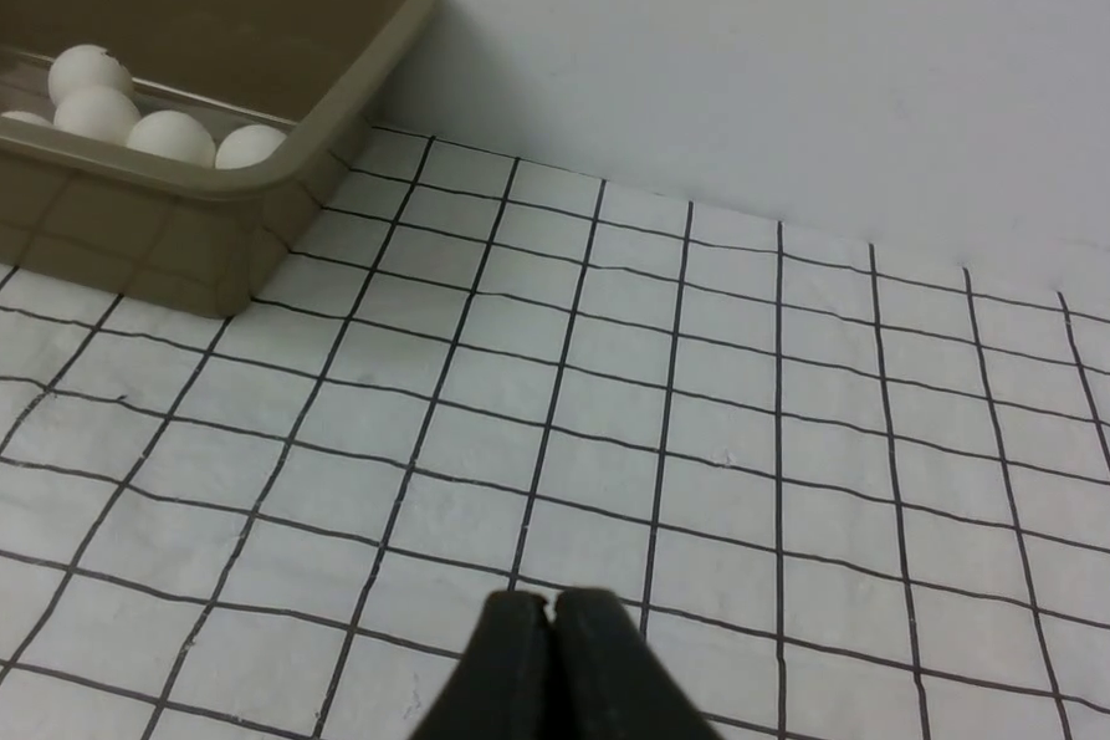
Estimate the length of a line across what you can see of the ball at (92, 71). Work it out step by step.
Real size ≈ 3.6 cm
Opposite edges: (49, 77), (124, 67)
Apparent size = √((124 - 49)² + (77 - 67)²) = 76 px
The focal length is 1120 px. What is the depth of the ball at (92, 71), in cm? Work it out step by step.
Depth = focal length × real size / apparent size = 1120 × 3.6 / 76 = 53.1 cm
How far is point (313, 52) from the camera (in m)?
0.579
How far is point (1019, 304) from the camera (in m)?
0.572
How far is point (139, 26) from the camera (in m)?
0.591
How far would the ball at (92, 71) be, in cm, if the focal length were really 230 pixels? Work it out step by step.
Depth = focal length × real size / apparent size = 230 × 3.6 / 76 = 10.9 cm
